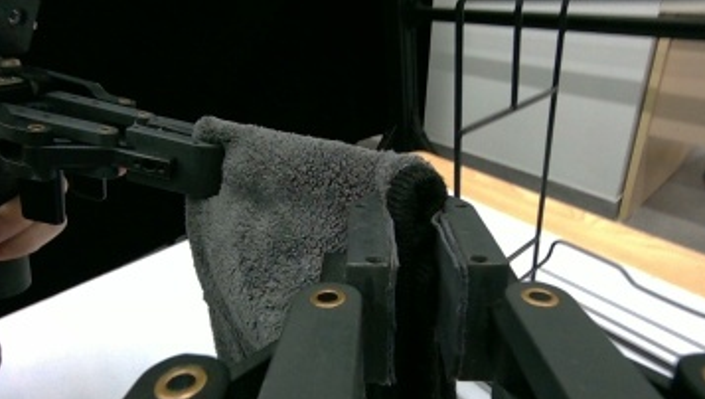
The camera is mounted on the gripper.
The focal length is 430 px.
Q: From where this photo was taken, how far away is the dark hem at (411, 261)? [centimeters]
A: 9.6cm.
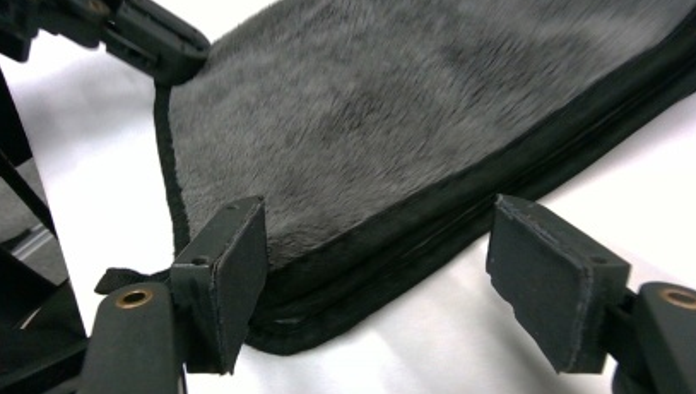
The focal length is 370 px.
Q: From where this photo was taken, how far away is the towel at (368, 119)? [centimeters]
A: 14.9cm.
